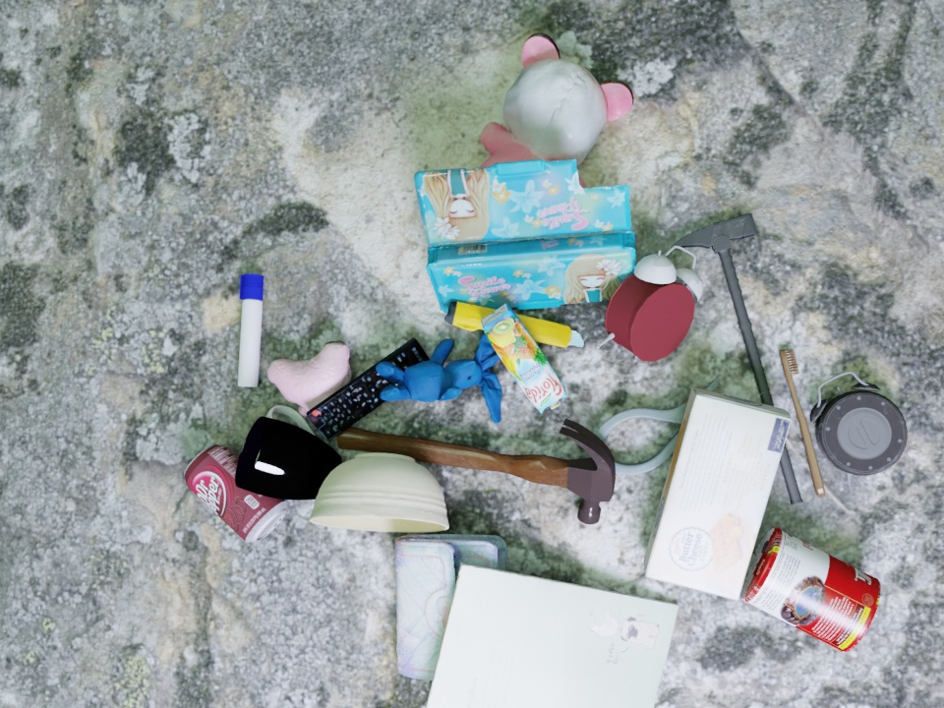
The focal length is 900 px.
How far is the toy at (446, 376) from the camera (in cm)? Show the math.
Edges: (380, 391), (502, 391)
Real size across the view ≈ 13.6 cm
Size in pixels = 502 − 380 = 122 px
Depth = focal length × real size ÷ size in pixels = 900 × 13.6 ÷ 122 = 100.3 cm
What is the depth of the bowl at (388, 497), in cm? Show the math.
Edges: (313, 504), (447, 510)
Real size across the view ≈ 14.7 cm
Size in pixels = √((447 − 313)² + (510 − 504)²) = 134 px
Depth = focal length × real size ÷ size in pixels = 900 × 14.7 ÷ 134 = 98.7 cm
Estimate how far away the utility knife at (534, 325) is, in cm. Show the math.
Edges: (447, 312), (583, 342)
Real size across the view ≈ 15.8 cm
Size in pixels = √((583 − 447)² + (342 − 312)²) = 139 px
Depth = focal length × real size ÷ size in pixels = 900 × 15.8 ÷ 139 = 102.3 cm
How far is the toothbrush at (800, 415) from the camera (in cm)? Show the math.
Edges: (785, 347), (822, 497)
Real size across the view ≈ 17.0 cm
Size in pixels = √((822 − 785)² + (497 − 347)²) = 154 px
Depth = focal length × real size ÷ size in pixels = 900 × 17.0 ÷ 154 = 99.4 cm
